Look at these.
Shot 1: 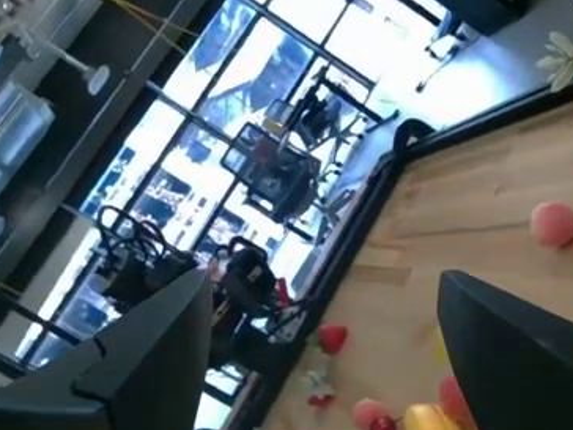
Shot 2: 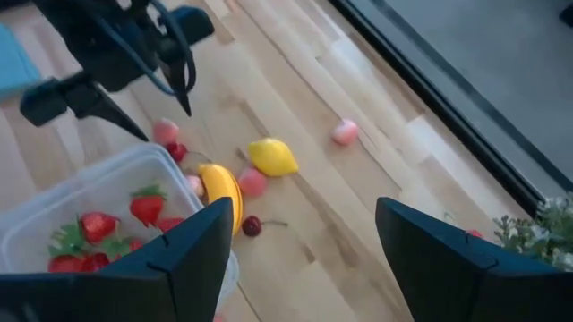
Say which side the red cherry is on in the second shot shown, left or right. left
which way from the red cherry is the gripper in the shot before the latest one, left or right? left
